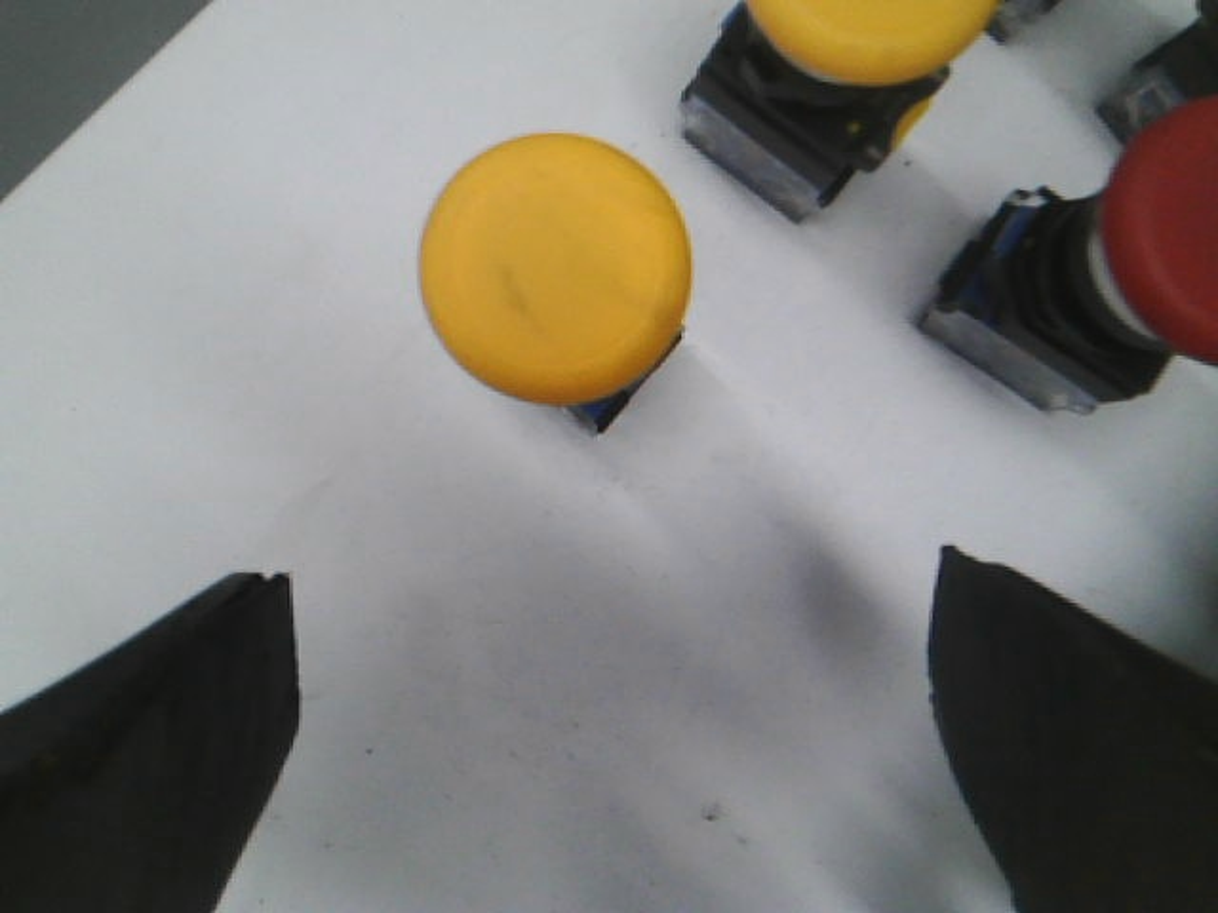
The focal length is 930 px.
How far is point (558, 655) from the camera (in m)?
0.195
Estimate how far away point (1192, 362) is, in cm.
19.9
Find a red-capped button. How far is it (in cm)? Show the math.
Pixel: (1161, 198)
Opposite edges: (1159, 120), (1159, 335)
Size in pixels = 335 − 120 = 215 px
Real size ≈ 3.0 cm
Distance from the camera = focal length × real size / size in pixels = 930 × 3.0 / 215 = 13.0 cm
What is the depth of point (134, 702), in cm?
7.3
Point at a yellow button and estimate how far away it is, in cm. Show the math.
Pixel: (556, 265)
Opposite edges: (555, 135), (555, 404)
Size in pixels = 404 − 135 = 269 px
Real size ≈ 3.7 cm
Distance from the camera = focal length × real size / size in pixels = 930 × 3.7 / 269 = 12.8 cm
